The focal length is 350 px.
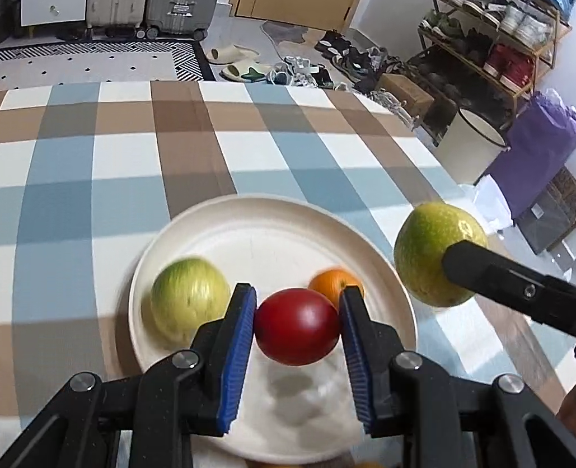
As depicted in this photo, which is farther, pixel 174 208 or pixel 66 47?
pixel 66 47

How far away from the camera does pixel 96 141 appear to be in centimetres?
29.3

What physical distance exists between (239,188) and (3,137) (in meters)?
0.262

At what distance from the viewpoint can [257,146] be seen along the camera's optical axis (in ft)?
1.195

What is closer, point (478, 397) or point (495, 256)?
point (478, 397)

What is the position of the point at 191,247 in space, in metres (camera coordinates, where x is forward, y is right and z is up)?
(0.241, -0.069, -0.010)

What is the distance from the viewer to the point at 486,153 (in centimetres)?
113.3

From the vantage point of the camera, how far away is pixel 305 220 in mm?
286

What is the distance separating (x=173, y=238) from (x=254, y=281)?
2.59 inches

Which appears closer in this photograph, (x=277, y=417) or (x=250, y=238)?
(x=277, y=417)

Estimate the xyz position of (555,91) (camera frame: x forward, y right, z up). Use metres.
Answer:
(1.013, 1.109, 0.562)

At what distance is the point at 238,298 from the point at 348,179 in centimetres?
28.4

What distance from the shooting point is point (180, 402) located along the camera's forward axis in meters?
0.070

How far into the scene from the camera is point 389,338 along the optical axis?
3.78 inches

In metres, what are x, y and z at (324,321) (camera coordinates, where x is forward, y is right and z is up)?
(0.116, 0.012, -0.030)

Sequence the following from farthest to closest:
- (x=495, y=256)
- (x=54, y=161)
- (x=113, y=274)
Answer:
1. (x=54, y=161)
2. (x=113, y=274)
3. (x=495, y=256)

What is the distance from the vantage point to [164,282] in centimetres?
18.2

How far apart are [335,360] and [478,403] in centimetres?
17.1

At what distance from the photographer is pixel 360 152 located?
42.1cm

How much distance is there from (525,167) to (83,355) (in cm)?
148.6

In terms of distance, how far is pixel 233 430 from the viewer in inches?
6.91

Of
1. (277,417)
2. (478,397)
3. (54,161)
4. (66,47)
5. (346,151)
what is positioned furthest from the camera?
(66,47)

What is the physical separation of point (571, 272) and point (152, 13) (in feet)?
7.809
